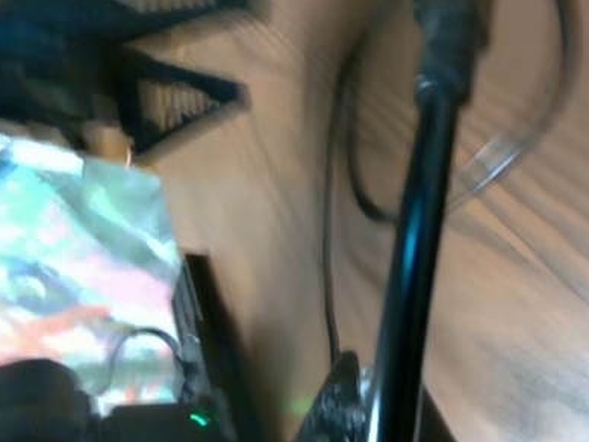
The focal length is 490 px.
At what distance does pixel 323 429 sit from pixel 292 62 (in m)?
0.350

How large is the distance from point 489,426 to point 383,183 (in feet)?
0.409

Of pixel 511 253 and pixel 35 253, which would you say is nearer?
pixel 511 253

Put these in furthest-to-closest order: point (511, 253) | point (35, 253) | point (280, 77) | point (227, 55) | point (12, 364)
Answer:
point (35, 253)
point (227, 55)
point (280, 77)
point (12, 364)
point (511, 253)

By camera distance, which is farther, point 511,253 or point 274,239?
point 274,239

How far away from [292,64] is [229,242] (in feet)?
0.545

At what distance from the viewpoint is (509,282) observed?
169 millimetres

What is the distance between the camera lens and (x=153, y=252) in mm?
936

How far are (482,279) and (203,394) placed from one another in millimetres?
245

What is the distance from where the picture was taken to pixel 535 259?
6.30 inches

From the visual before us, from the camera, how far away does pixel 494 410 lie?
6.55 inches

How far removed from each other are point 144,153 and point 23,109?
0.263 ft

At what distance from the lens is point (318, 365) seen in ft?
0.919

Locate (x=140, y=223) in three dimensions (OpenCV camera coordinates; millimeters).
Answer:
(-264, 4, 900)

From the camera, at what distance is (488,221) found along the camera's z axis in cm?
18.2

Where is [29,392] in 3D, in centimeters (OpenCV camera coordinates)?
(-15.2, 10.0, 30.7)

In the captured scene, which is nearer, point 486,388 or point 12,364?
point 486,388

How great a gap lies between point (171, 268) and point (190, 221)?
1.313 feet

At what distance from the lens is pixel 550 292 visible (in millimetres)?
153

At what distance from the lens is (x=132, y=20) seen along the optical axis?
0.205 m

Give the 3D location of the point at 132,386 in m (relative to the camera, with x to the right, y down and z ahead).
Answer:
(-0.297, 0.310, 0.965)

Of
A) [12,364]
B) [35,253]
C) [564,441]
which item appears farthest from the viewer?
[35,253]

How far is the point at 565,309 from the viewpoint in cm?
14.7
